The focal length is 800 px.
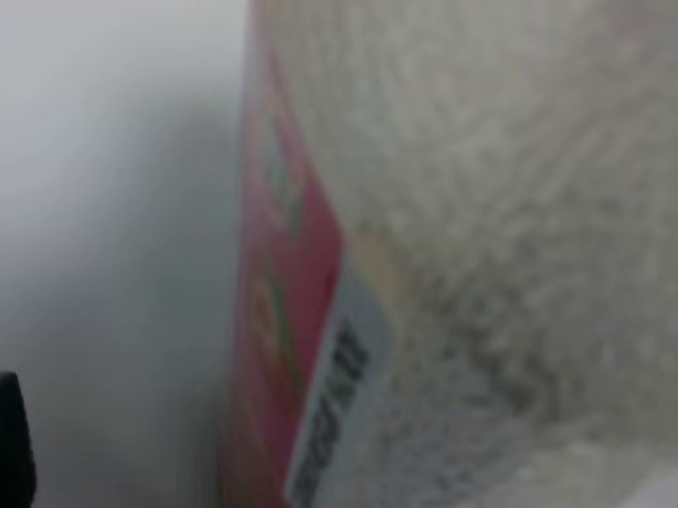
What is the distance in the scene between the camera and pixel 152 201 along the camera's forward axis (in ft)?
0.572

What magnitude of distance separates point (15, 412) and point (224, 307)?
55mm

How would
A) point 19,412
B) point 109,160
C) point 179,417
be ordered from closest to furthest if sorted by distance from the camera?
point 19,412 < point 179,417 < point 109,160

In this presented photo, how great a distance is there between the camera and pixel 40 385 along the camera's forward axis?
0.480 feet

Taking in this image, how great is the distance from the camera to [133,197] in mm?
174

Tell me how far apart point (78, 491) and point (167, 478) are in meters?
0.014

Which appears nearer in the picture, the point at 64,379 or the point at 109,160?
the point at 64,379

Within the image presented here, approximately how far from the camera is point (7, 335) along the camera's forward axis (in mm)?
150

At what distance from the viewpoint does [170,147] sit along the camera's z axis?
18.4cm

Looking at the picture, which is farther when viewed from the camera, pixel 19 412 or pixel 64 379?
pixel 64 379

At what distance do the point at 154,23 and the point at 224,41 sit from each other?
18 millimetres

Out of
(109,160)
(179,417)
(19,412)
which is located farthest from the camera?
(109,160)

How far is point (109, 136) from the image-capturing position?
18.2 centimetres

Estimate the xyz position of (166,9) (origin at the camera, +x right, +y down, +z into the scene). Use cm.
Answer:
(-4.5, -6.4, 21.0)

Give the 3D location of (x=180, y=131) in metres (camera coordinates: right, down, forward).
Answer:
(-0.037, -0.028, 0.187)

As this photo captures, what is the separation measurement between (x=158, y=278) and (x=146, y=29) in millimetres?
75

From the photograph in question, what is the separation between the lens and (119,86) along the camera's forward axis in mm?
192

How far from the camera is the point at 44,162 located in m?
0.175

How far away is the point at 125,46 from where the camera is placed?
0.655ft

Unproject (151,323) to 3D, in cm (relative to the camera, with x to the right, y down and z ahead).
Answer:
(-3.6, 1.3, 15.7)

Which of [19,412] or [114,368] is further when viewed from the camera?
[114,368]

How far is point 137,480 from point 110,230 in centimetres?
5.4
